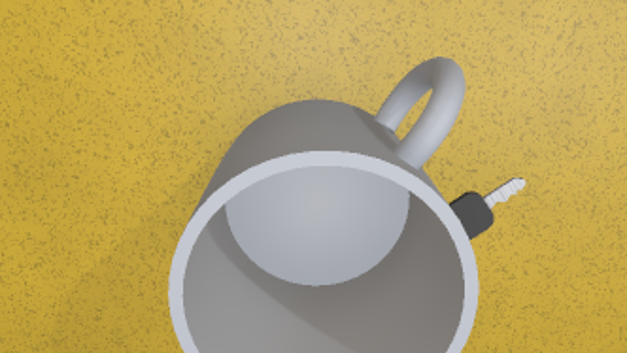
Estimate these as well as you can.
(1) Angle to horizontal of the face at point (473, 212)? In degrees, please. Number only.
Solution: 0
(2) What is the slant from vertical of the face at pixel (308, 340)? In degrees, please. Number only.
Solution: 1
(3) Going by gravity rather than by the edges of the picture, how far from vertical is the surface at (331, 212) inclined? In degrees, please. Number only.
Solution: 90
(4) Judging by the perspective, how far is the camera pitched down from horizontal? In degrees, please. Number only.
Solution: 74
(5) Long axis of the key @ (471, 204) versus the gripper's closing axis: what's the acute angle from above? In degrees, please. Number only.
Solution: 34
